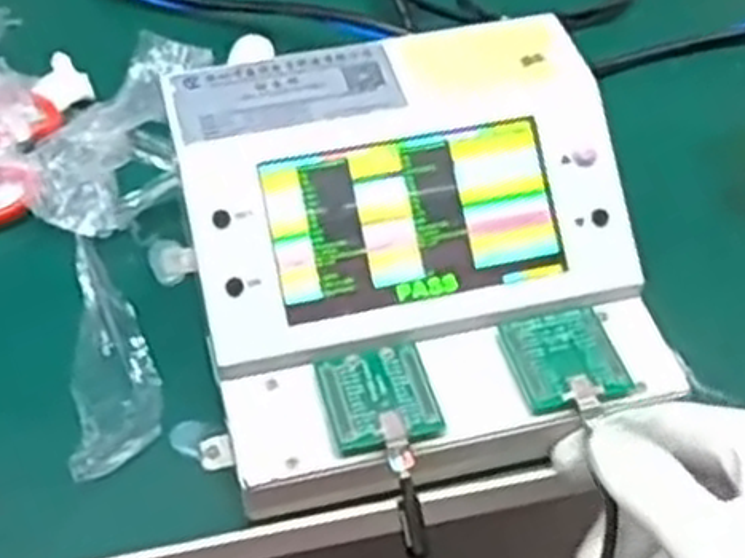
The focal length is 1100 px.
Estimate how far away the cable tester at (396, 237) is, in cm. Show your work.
Endpoints: (252, 35), (353, 501)
Real span ≈ 18.7 cm
Apparent span = √((353 − 252)² + (501 − 35)²) = 477 px
Distance = focal length × real span / apparent span = 1100 × 18.7 / 477 = 43.1 cm
